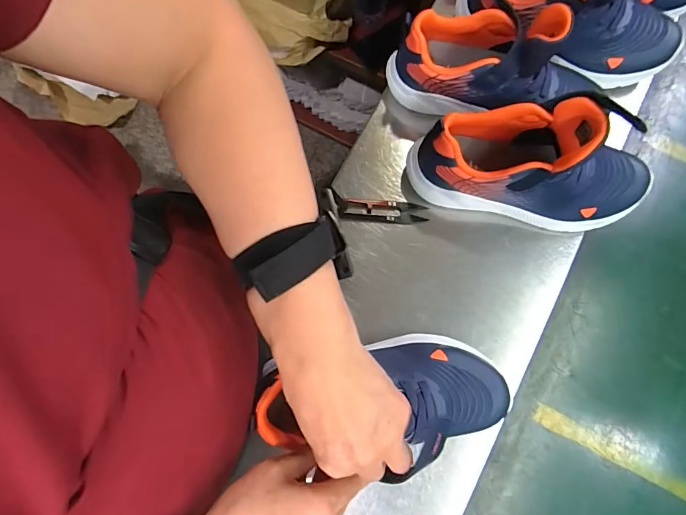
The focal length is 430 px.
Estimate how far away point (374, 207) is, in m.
0.461
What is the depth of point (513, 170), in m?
0.368
